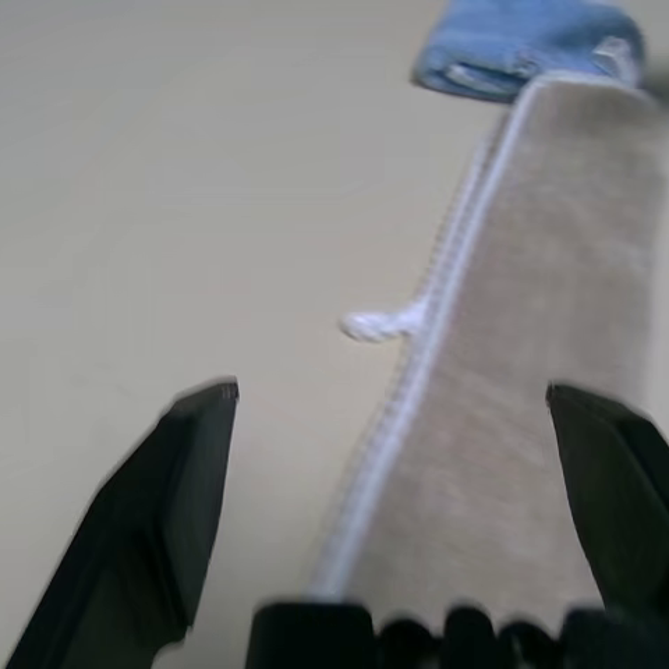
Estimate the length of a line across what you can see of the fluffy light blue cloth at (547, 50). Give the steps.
Physical size ≈ 17.0 cm
Opposite edges: (423, 50), (643, 50)
Apparent size = 643 − 423 = 220 px
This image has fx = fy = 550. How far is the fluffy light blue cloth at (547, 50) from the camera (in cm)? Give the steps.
Distance from the camera = focal length × physical size / apparent size = 550 × 17.0 / 220 = 42.5 cm
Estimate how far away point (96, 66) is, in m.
0.46
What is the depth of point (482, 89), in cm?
44.7
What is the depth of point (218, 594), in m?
0.24
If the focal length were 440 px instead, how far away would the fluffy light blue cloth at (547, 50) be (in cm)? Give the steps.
Distance from the camera = focal length × physical size / apparent size = 440 × 17.0 / 220 = 34.0 cm
